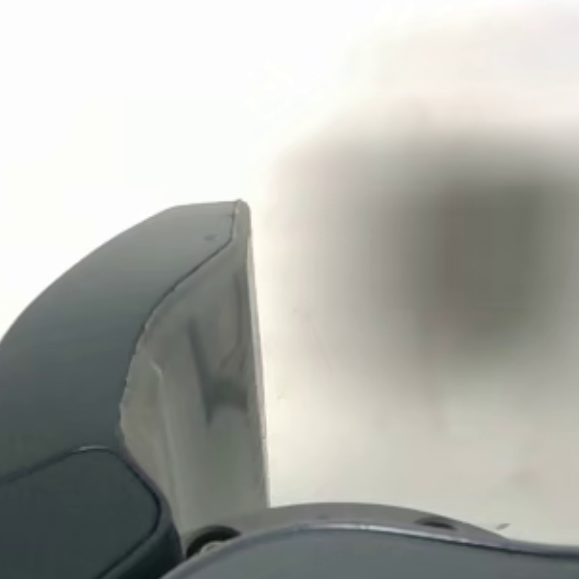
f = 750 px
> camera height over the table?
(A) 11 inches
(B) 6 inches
A
